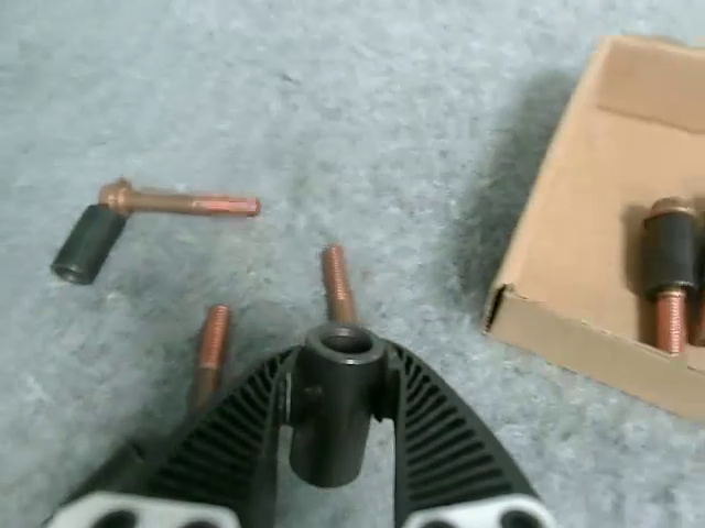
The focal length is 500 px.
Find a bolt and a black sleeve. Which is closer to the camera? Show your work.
Bolt: at (336, 284), depth ≈ 20.9 cm
Black sleeve: at (326, 410), depth ≈ 11.5 cm
Depths: 11.5 < 20.9
Closer: black sleeve
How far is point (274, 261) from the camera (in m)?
0.23
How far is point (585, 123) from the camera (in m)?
0.26
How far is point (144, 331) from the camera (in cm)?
20.8
